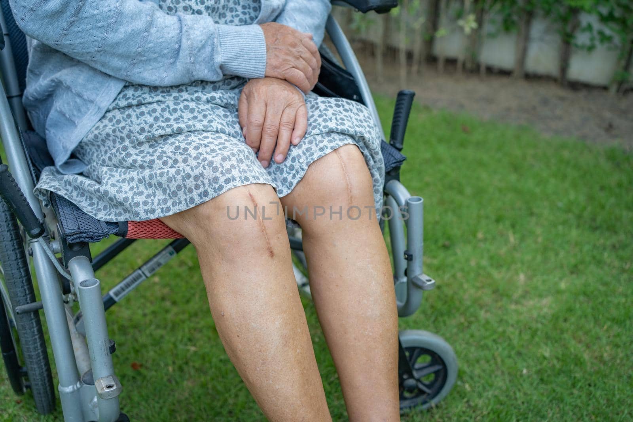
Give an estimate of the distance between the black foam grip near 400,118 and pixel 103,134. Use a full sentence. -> In the real scene, the black foam grip near 400,118 and pixel 103,134 are separated by 1.5 feet, point to point.
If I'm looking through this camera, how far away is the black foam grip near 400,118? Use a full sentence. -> From the lens, the black foam grip near 400,118 is about 4.6 feet away.
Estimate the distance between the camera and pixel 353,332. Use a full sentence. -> The depth of pixel 353,332 is 3.9 feet.
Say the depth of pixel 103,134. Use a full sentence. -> Pixel 103,134 is at a depth of 3.9 feet.
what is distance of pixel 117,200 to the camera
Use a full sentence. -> As far as I can tell, pixel 117,200 is 3.7 feet from the camera.
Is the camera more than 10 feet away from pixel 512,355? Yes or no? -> no
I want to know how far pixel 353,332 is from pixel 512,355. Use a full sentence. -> A string stretched from pixel 353,332 to pixel 512,355 would measure 1.7 feet.
